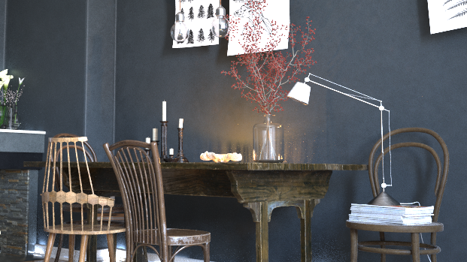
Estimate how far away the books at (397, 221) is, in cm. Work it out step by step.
Endpoints: (349, 218), (431, 221)
Physical span ≈ 39.7 cm
Apparent span = sqrt((431 - 349)^2 + (221 - 218)^2) = 82 px
Focal length ≈ 670 px
Distance = focal length * physical span / apparent span = 670 * 39.7 / 82 = 324.4 cm
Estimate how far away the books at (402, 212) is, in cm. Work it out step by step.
Endpoints: (351, 212), (433, 210)
Physical span ≈ 39.5 cm
Apparent span = sqrt((433 - 351)^2 + (212 - 210)^2) = 82 px
Distance = focal length * physical span / apparent span = 670 * 39.5 / 82 = 322.7 cm
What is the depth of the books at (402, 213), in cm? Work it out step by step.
Endpoints: (351, 212), (432, 213)
Physical span ≈ 39.5 cm
Apparent span = sqrt((432 - 351)^2 + (213 - 212)^2) = 81 px
Distance = focal length * physical span / apparent span = 670 * 39.5 / 81 = 326.7 cm
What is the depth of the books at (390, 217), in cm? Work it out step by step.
Endpoints: (349, 216), (431, 217)
Physical span ≈ 39.8 cm
Apparent span = sqrt((431 - 349)^2 + (217 - 216)^2) = 82 px
Distance = focal length * physical span / apparent span = 670 * 39.8 / 82 = 325.2 cm
